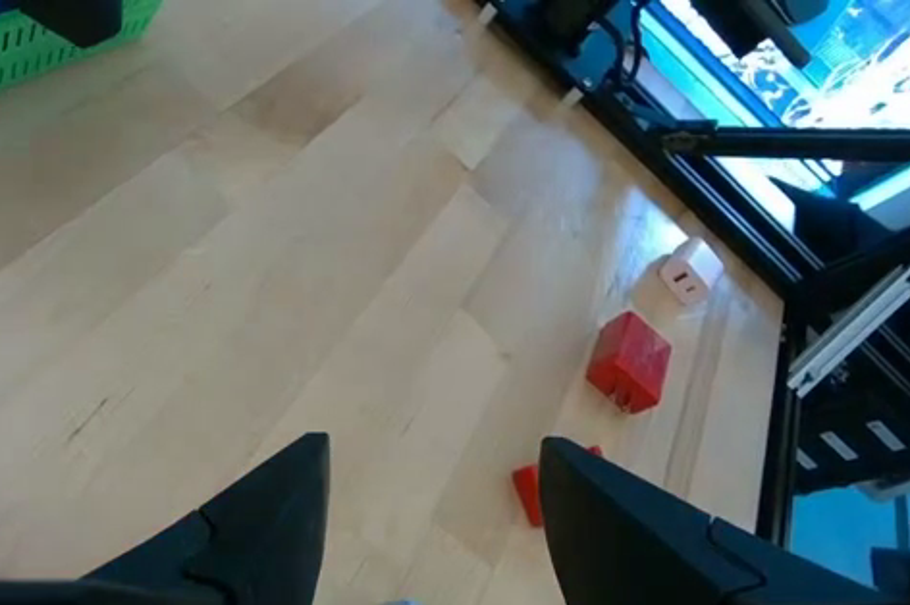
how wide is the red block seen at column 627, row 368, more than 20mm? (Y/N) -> Y
